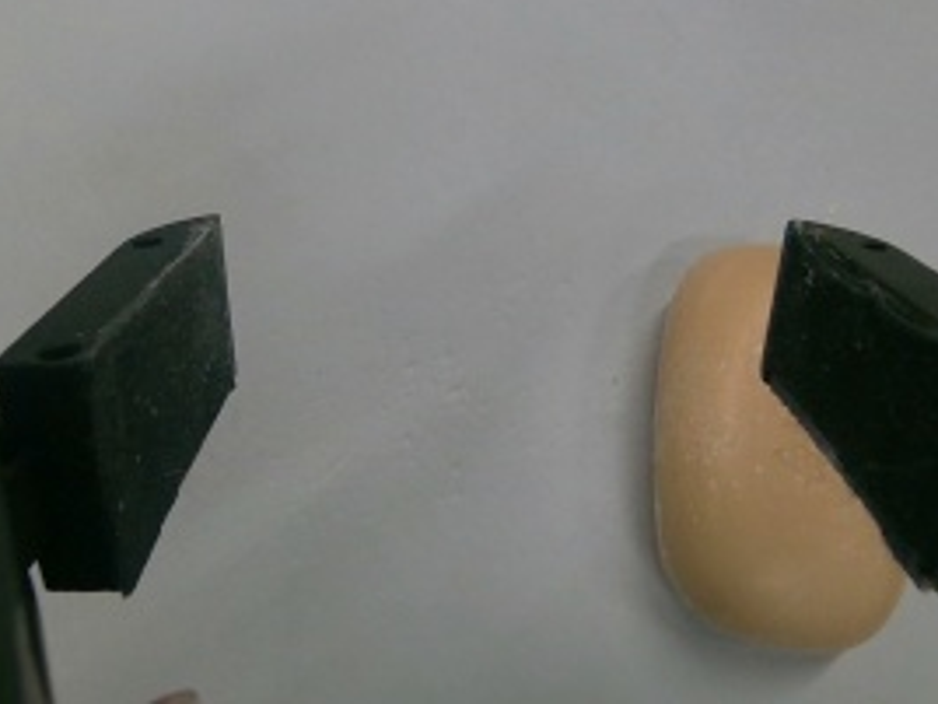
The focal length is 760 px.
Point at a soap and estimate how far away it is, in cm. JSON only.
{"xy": [778, 562], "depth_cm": 15.5}
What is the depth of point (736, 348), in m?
0.171
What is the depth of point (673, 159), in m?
0.219
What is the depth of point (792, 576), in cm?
15.5
